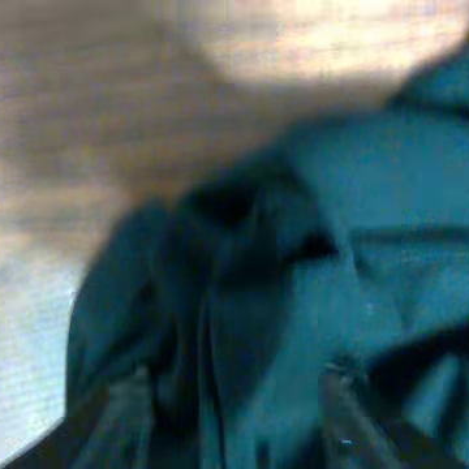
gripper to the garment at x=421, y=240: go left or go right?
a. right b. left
a. right
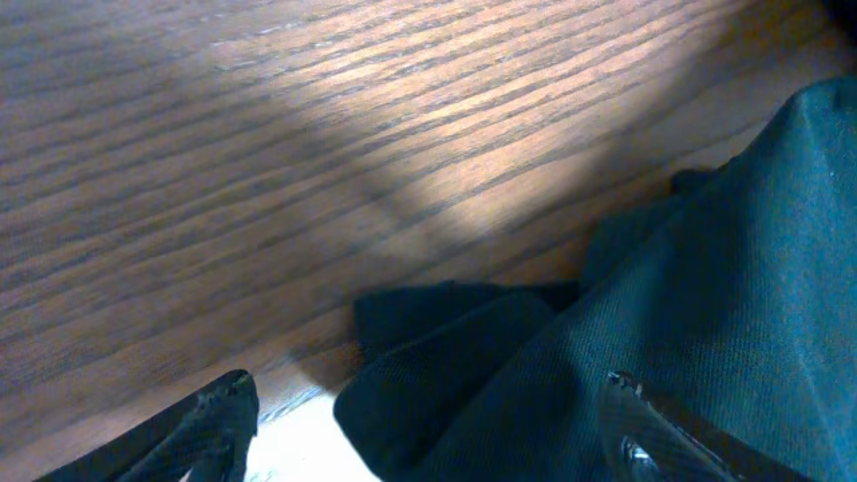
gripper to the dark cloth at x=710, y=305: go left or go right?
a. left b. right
b. right
